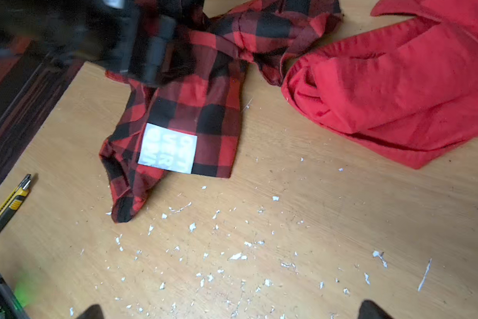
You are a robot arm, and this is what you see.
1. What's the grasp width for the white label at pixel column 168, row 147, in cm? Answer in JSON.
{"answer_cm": 4.8}
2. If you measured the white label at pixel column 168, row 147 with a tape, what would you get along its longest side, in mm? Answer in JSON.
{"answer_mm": 70}
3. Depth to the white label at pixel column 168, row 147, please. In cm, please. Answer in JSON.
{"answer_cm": 33.9}
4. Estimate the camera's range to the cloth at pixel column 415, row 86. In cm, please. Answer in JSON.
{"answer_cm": 24.6}
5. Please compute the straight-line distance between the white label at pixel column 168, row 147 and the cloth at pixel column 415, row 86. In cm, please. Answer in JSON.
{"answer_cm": 27.4}
